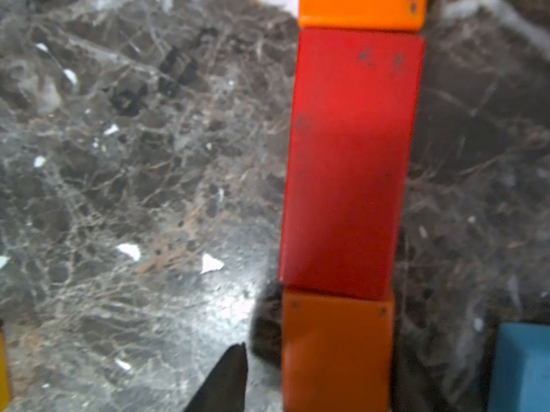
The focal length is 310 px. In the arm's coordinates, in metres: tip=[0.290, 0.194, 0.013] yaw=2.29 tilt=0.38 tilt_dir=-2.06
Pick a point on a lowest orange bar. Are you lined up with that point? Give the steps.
Lowest orange bar: at (334, 407)
Spot straight below the gripper: (316, 359)
Offset right in the picture ≈ 0.007 m
Offset up in the picture ≈ -0.005 m
Picture right, in the arm's axes = (cos(yaw), sin(yaw)) = (cos(2.29), sin(2.29)) = (-0.659, 0.752)
Picture up, in the arm's axes = (-sin(yaw), cos(yaw)) = (-0.752, -0.659)
Move = offset right × picture right + offset up × picture up = 0.007 × (-0.659, 0.752) + (-0.005) × (-0.752, -0.659) = (-0.001, 0.009) m
Goal = tip + move = (0.290, 0.194) + (-0.001, 0.009) = (0.289, 0.203) m
Distance to move = √((-0.001)² + 0.009²) = 0.009 m
Lined up (within 0.02 m)? 0.009 < 0.02, so yes
